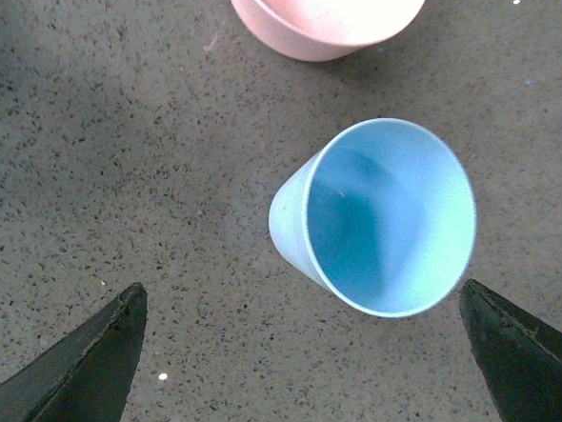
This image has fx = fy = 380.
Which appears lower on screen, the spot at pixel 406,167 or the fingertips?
The fingertips are lower in the image.
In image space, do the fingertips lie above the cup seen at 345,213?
No.
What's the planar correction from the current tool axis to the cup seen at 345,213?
The in-plane displacement from the gripper axis to the cup seen at 345,213 amounts to 35 mm to the right and 46 mm down.
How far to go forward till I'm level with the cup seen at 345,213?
116 mm ahead.
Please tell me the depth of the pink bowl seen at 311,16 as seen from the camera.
The pink bowl seen at 311,16 sits about 231 mm away.
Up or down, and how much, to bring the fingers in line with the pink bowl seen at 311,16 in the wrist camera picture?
Just 55 mm up.
